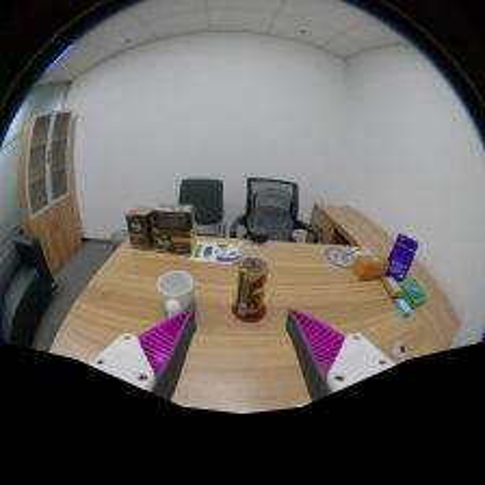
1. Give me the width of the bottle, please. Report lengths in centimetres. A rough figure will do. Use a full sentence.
The bottle is approximately 6 cm in width.
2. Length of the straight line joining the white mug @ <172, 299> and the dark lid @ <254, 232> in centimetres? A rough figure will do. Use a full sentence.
The distance of the white mug @ <172, 299> from the dark lid @ <254, 232> is about 22 cm.
